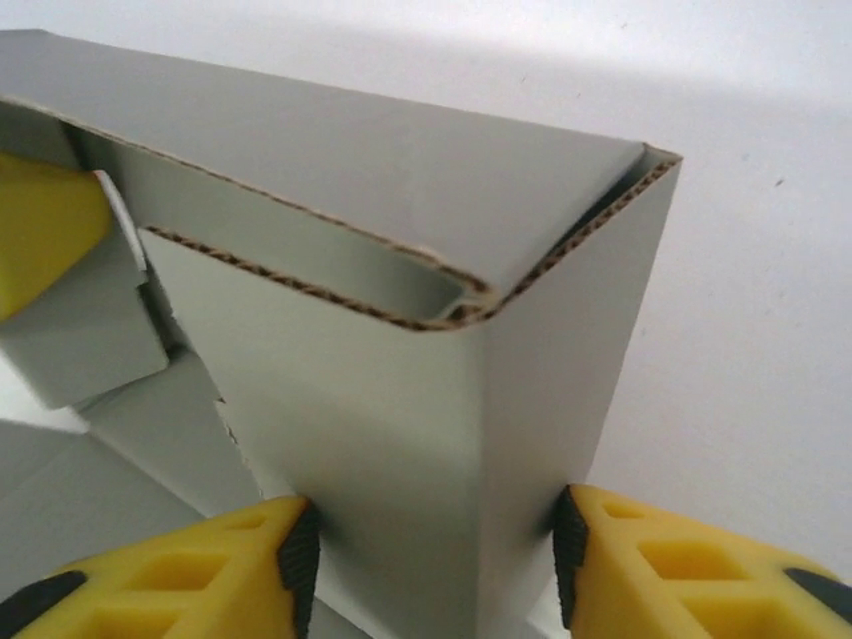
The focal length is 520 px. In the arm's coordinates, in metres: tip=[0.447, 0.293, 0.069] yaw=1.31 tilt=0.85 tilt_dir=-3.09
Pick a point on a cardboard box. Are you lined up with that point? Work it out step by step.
Cardboard box: at (471, 309)
Spot straight below the gripper: (434, 516)
Error right in the picture ≈ 0.022 m
Error up in the picture ≈ 0.019 m
Picture right, in the arm's axes = (cos(yaw), sin(yaw)) = (cos(1.31), sin(1.31)) = (0.258, 0.966)
Picture up, in the arm's axes = (-sin(yaw), cos(yaw)) = (-0.966, 0.258)
Move = error right × picture right + error up × picture up = 0.022 × (0.258, 0.966) + 0.019 × (-0.966, 0.258) = (-0.013, 0.026) m
Target = tip + move = (0.447, 0.293) + (-0.013, 0.026) = (0.434, 0.319) m
Length of the move = √((-0.013)² + 0.026²) = 0.029 m
Lined up (within 0.02 m)? 0.029 ≥ 0.02, so no
